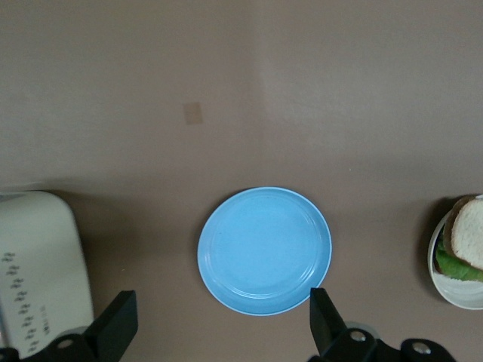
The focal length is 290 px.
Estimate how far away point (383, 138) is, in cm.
44.7
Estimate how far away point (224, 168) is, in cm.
42.5
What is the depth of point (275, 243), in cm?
44.4
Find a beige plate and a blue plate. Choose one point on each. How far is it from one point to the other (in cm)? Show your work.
Beige plate: pixel (453, 291), depth ≈ 48.9 cm
Blue plate: pixel (264, 250), depth ≈ 44.3 cm
Difference across the image ≈ 33.3 cm
Depth difference = 48.9 − 44.3 = 4.6 cm
Total distance = √(difference across the image² + depth difference²) = √(33.3² + 4.6²) = 33.6 cm
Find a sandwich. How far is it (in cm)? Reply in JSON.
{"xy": [469, 240], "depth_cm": 43.9}
